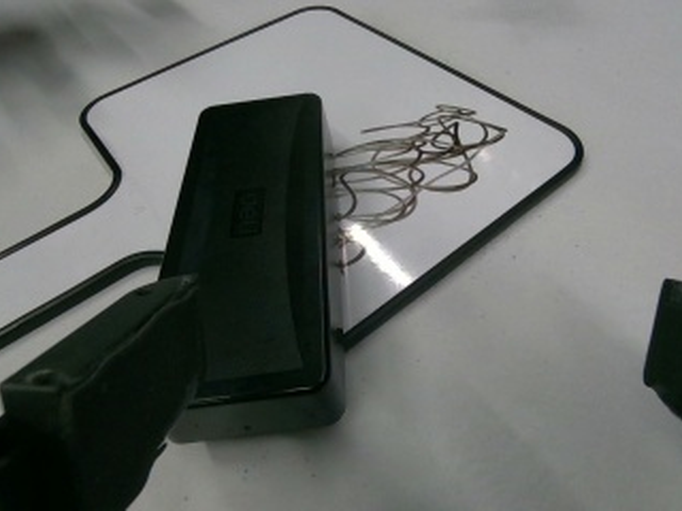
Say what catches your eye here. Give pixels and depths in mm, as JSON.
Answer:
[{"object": "scribble", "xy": [406, 169], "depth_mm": 193}]

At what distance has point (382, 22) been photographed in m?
0.283

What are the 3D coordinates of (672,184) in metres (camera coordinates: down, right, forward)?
(-0.029, 0.132, 0.174)

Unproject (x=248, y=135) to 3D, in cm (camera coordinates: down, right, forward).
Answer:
(-4.4, -3.4, 17.4)

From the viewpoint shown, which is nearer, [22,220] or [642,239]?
[642,239]

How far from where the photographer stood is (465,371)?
0.140 meters

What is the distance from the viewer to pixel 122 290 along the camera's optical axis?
17.6 cm

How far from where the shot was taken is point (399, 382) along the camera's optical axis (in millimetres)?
140

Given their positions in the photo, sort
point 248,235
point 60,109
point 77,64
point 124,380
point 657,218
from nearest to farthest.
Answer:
1. point 124,380
2. point 248,235
3. point 657,218
4. point 60,109
5. point 77,64

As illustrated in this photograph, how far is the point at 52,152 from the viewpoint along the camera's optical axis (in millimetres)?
242

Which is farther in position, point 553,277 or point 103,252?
point 103,252

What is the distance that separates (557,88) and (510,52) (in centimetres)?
4.0

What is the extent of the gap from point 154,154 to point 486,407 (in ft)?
0.602

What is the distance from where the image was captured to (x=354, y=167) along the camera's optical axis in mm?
199

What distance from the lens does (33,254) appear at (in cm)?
19.2

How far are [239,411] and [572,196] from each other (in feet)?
0.475

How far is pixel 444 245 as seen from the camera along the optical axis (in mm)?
166

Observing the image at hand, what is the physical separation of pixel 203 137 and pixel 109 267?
6.1 cm
